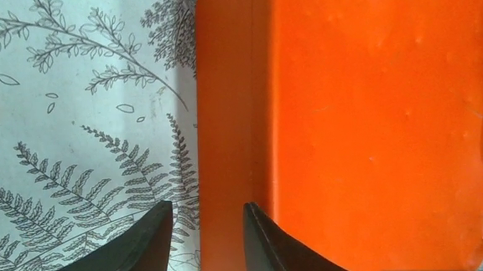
Query: can u tell if the orange box @ (355, 53) is left or right of gripper
Result: right
Query: Would the orange box @ (355, 53) remain out ahead of the end effector after it moves 2.6 cm forward? Answer yes or no.
Result: yes
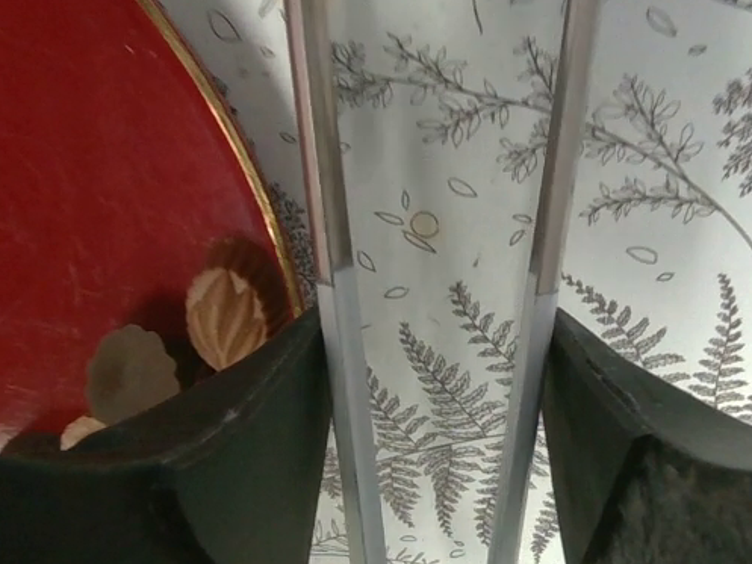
Query: can u tell if the red plate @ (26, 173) is left or right of gripper
Result: left
Query: Would the red plate remain out ahead of the end effector after it moves 9.7 cm forward? Answer yes or no.
Result: no
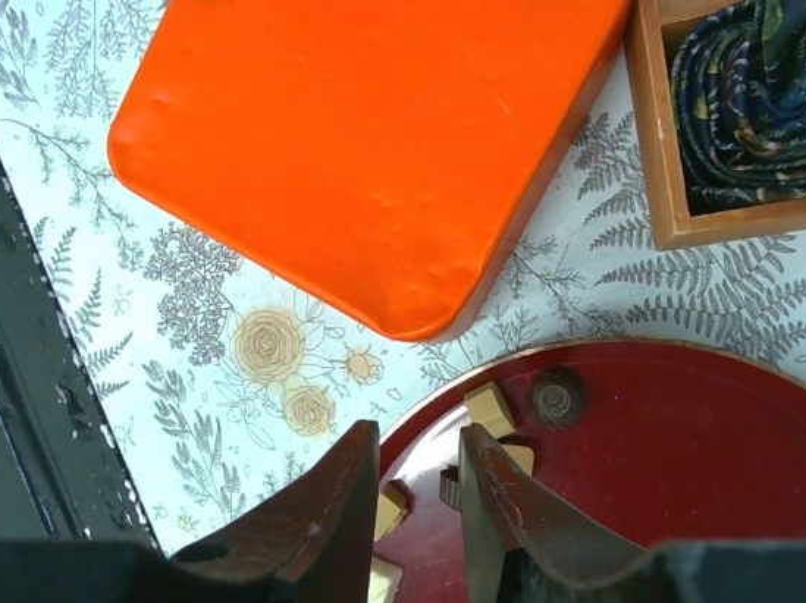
Query: can u tell if the orange box @ (344, 131) is left or right of gripper
Result: left
Query: Would the red plate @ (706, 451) remain out ahead of the end effector after it moves 5 cm forward? Answer yes or no.
Result: yes
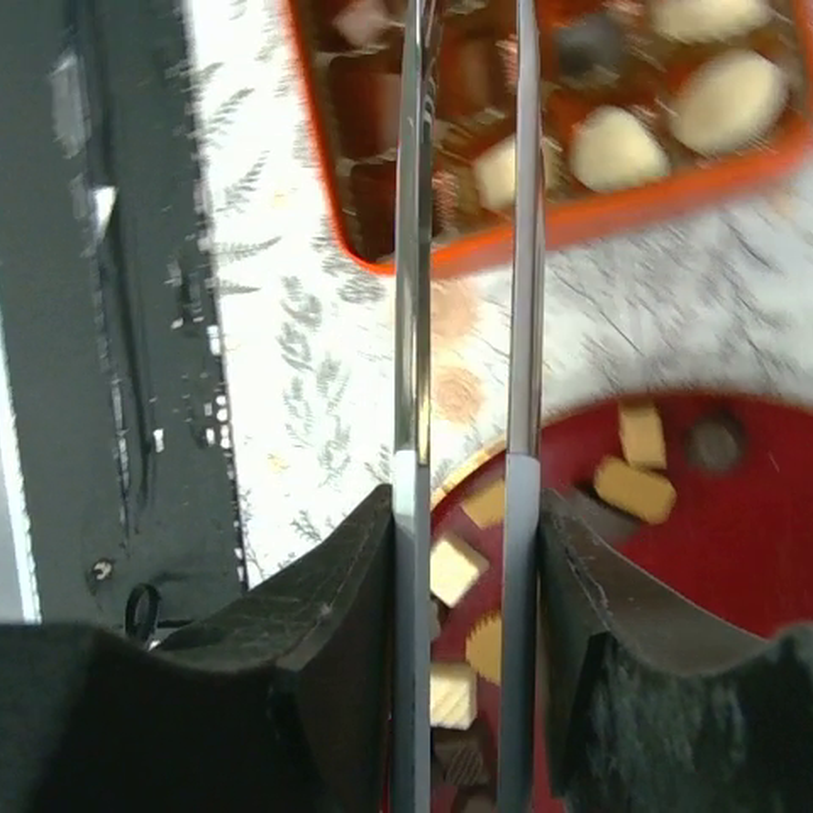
Query: can u tell if the orange box @ (346, 60) is left or right of gripper
Result: left
Query: Would the orange box @ (346, 60) remain out ahead of the end effector after it moves 9 cm forward? Answer yes or no.
Result: yes
